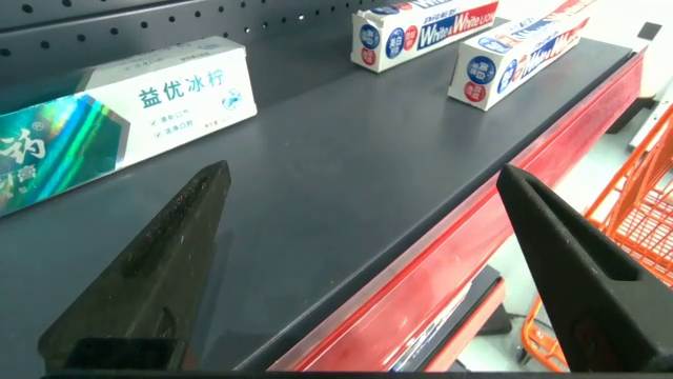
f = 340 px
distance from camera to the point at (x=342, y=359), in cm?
15.5
